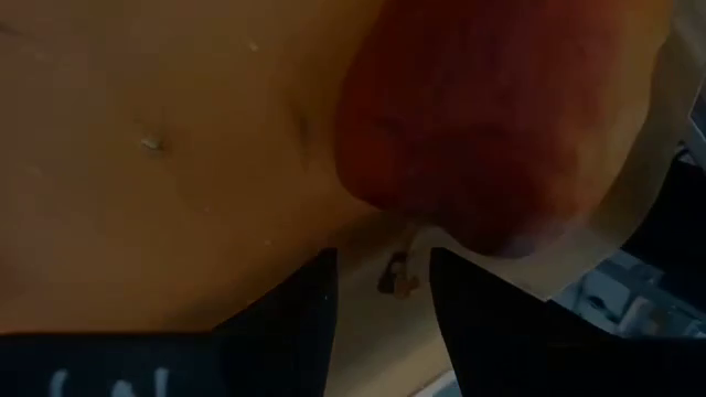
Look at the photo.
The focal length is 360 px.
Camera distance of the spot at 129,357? 34 millimetres
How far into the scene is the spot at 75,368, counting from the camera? 34 millimetres
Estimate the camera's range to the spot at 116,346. 34 millimetres
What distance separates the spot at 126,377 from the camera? 34 millimetres
